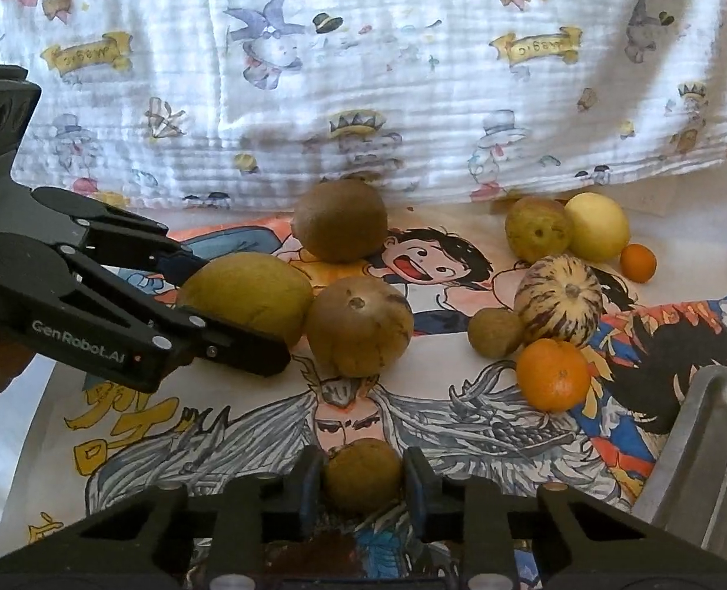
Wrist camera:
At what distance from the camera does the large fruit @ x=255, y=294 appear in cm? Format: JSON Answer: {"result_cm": 19.1}
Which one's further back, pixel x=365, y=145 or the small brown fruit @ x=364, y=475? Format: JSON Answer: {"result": "pixel x=365, y=145"}
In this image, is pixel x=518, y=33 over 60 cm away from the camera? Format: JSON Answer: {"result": false}
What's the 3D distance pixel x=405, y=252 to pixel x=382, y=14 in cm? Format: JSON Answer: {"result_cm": 17.2}
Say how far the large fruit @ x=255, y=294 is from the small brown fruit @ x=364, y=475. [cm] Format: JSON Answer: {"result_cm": 9.6}
